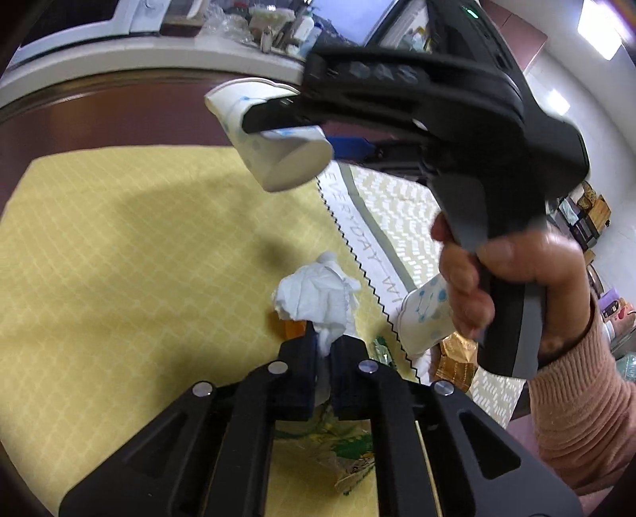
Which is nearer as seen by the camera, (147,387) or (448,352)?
(147,387)

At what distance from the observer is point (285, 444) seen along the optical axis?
4.20 inches

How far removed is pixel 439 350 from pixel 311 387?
0.191m

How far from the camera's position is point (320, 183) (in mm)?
286

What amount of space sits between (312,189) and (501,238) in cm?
22.4

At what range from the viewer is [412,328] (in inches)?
7.60

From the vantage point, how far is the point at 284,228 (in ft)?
0.705

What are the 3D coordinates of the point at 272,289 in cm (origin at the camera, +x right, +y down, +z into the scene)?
(-3.5, 2.3, 17.0)

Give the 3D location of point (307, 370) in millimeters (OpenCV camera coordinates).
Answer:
(-5, 40, 81)

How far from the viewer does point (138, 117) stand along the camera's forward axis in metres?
0.300

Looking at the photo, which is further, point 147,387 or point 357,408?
point 147,387

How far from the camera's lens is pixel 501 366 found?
0.335ft

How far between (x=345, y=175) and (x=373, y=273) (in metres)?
0.157

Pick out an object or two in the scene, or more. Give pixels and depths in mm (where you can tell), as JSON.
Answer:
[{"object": "orange scrap", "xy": [294, 327]}, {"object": "yellow quilted tablecloth", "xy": [131, 254], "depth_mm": 127}, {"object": "single crumpled gold foil wrapper", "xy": [456, 358], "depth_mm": 202}]

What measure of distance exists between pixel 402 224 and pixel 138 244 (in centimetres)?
31.6

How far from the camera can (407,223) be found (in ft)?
1.125

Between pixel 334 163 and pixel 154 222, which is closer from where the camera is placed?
pixel 154 222

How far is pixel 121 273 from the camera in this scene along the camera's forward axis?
11.6 centimetres
